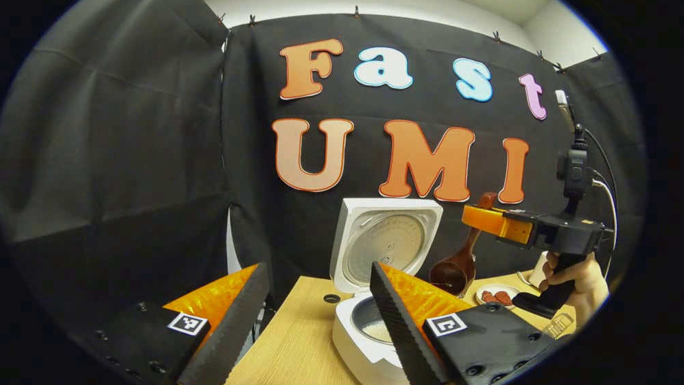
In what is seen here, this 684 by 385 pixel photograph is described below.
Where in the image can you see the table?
[289,367]

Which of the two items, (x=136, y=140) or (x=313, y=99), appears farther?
(x=313, y=99)

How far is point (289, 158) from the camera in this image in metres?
0.80

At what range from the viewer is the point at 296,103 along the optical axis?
29.74 inches

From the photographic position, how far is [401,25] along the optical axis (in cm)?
67.1

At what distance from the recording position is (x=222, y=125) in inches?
30.60

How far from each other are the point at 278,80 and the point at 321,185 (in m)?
0.52

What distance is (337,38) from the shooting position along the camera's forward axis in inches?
27.71

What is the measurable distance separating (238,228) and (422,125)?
87.3 centimetres

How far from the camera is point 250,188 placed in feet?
2.77

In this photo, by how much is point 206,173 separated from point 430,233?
0.74m

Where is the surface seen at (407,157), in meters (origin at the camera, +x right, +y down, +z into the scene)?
(0.228, -0.133, 0.728)

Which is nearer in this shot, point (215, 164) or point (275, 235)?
point (215, 164)

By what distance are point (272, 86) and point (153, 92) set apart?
482 mm

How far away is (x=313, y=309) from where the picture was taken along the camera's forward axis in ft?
1.90

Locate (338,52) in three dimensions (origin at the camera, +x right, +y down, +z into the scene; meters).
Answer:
(0.004, -0.633, 0.712)

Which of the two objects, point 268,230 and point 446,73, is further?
point 268,230

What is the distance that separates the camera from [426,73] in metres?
0.69

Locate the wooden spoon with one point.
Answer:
(457, 264)

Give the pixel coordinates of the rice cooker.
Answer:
(368, 346)
